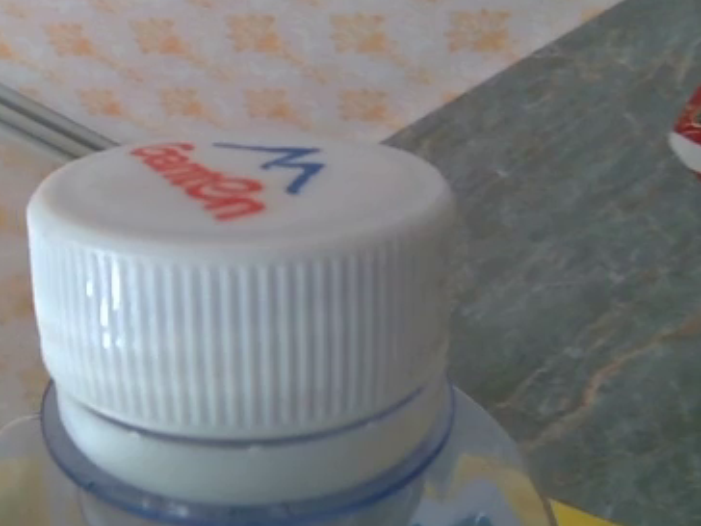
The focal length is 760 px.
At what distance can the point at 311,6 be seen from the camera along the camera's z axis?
59.6 cm

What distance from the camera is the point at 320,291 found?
0.242 feet

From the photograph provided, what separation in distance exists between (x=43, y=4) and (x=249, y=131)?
23.3 cm

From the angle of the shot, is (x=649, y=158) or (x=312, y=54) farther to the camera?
(x=312, y=54)

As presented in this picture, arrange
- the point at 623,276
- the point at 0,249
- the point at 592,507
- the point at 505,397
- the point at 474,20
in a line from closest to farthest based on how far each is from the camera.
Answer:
the point at 592,507
the point at 623,276
the point at 505,397
the point at 474,20
the point at 0,249

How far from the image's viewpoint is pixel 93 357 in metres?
0.076

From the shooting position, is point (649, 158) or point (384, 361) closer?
point (384, 361)

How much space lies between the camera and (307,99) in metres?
0.702

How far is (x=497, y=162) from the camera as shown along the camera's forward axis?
1.864ft

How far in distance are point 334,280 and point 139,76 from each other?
2.281ft

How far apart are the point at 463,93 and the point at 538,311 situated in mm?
236

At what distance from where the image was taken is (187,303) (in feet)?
0.234

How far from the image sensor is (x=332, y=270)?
0.243 feet

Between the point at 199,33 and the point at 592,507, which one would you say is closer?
the point at 592,507

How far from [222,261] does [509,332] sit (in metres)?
0.437

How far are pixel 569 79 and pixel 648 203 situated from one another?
137 mm

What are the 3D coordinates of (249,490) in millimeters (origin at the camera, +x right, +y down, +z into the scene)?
(-11, 24, 79)

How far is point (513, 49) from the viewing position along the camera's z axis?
59.9 centimetres

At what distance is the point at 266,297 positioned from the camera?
2.84 inches

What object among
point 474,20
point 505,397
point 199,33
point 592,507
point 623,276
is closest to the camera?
point 592,507

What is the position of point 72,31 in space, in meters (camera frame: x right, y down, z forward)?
(-0.259, -0.215, 0.668)

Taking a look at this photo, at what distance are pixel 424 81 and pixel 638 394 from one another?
13.59 inches

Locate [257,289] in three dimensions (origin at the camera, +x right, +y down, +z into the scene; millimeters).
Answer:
(-9, 3, 72)
